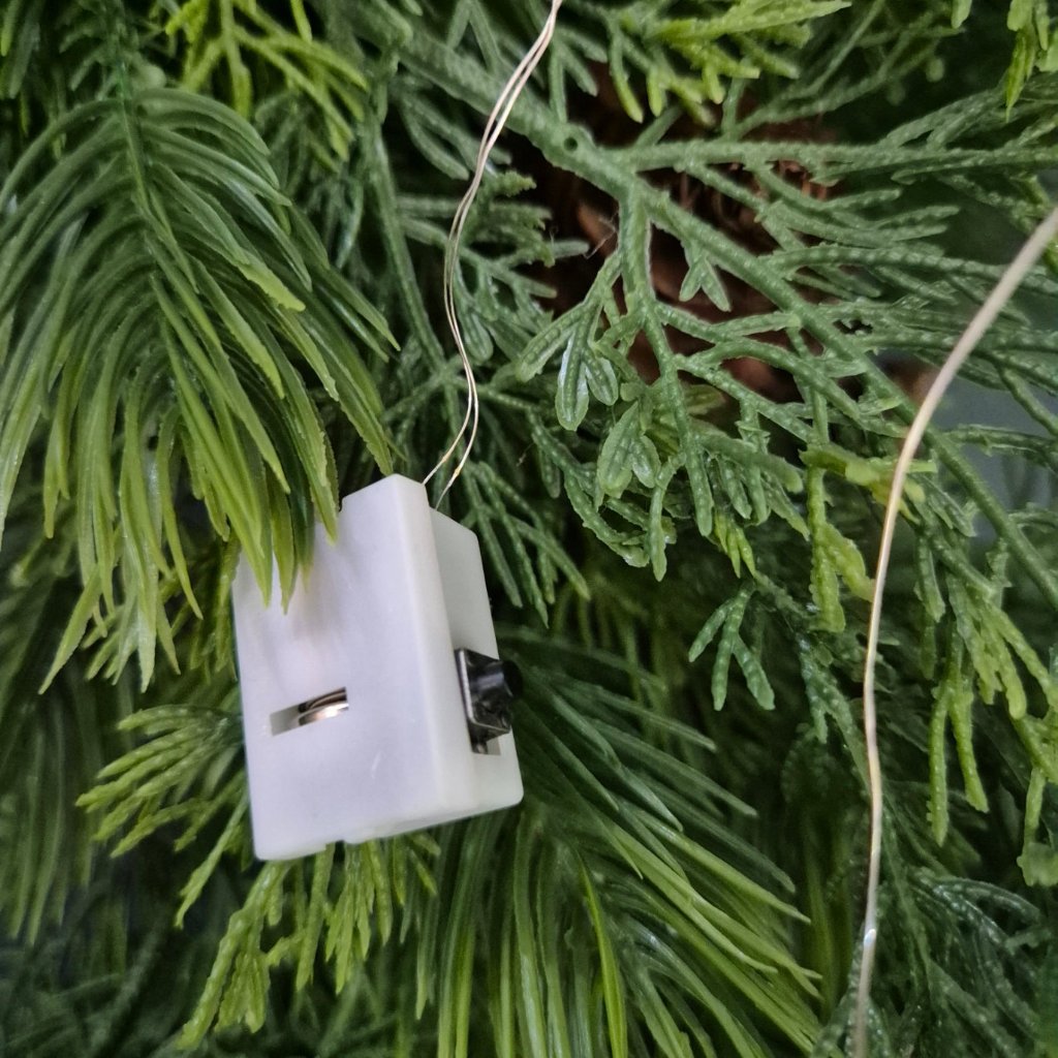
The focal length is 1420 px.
**Quick check: width of the white plastic battery box? Answer in cm.**
1.8 centimeters.

